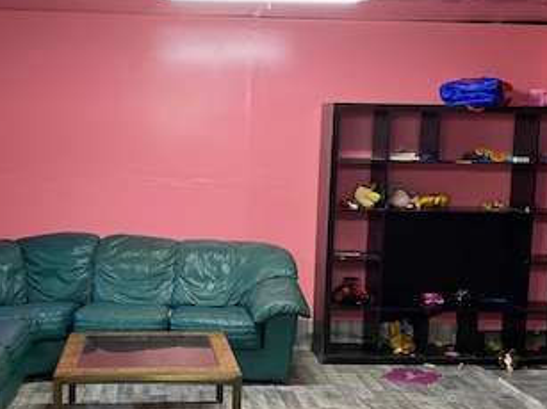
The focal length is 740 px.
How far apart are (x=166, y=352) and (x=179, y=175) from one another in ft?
6.85

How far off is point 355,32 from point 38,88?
245 cm

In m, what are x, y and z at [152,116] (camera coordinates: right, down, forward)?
(-0.93, -0.67, 5.65)

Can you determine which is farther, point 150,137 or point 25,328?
point 150,137

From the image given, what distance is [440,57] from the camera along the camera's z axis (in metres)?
5.93

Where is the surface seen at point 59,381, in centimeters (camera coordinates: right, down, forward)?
(-102, 84, 344)

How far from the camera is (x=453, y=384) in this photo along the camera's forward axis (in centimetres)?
507

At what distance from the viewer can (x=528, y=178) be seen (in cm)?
577

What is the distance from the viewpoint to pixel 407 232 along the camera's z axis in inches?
224

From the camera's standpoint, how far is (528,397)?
4846mm

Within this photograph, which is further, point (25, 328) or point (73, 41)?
point (73, 41)

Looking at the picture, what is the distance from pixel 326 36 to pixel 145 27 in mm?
1384

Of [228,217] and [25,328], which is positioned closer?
[25,328]

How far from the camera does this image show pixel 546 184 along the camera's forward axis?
239 inches

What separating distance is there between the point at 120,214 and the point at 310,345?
5.90 feet

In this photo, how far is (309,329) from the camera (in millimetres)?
5916

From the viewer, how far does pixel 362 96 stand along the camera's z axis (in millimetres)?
5839

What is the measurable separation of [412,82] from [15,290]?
338cm

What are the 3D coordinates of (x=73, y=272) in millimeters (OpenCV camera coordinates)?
(-1442, 496, 5255)

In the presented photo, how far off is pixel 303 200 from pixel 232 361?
90.7 inches

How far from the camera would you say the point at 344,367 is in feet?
17.6
